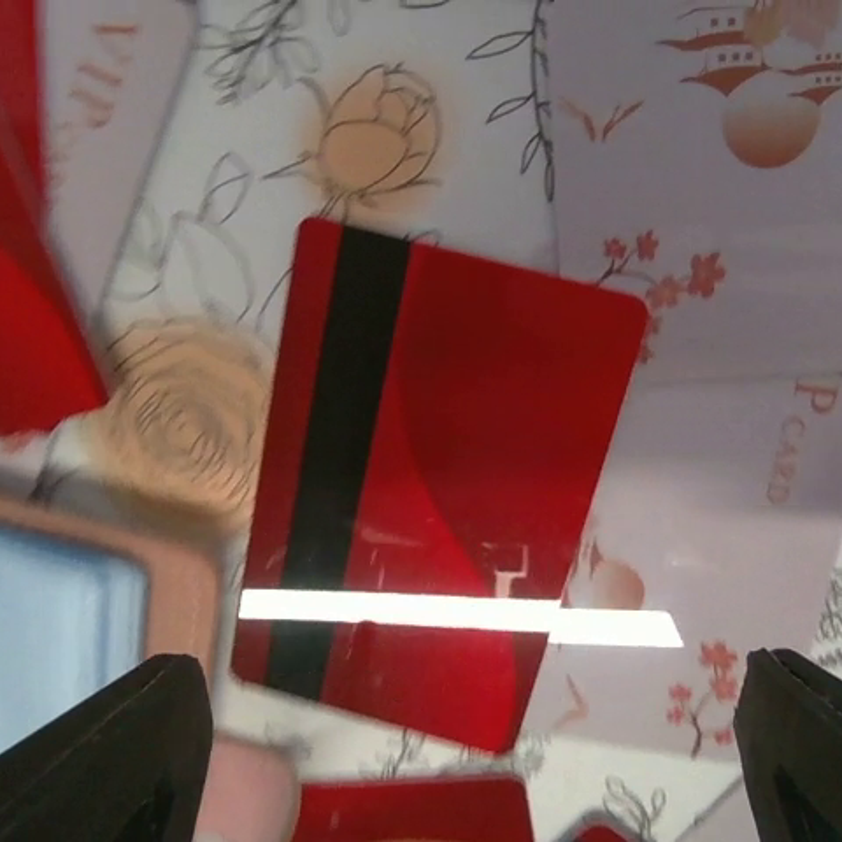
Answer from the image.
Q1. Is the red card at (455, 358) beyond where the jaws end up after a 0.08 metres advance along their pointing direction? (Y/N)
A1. N

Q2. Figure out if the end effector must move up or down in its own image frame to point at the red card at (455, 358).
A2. up

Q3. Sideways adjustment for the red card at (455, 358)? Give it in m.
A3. left by 0.005 metres

